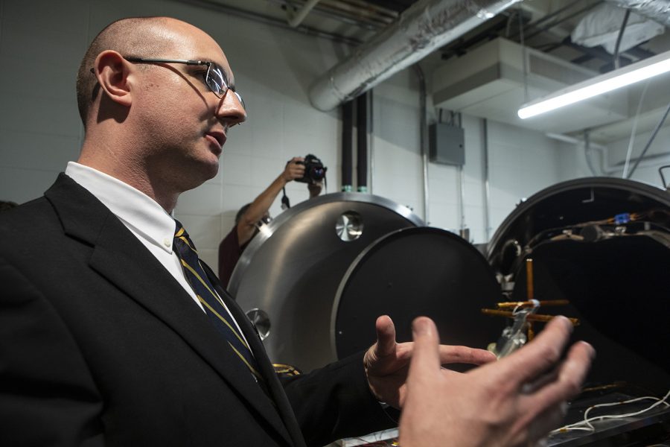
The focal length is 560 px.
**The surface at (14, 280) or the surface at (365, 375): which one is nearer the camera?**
the surface at (14, 280)

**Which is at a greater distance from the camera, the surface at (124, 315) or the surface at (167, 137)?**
the surface at (167, 137)

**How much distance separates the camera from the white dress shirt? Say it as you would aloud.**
seventy-four centimetres

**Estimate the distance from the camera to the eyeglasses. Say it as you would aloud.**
eighty-one centimetres

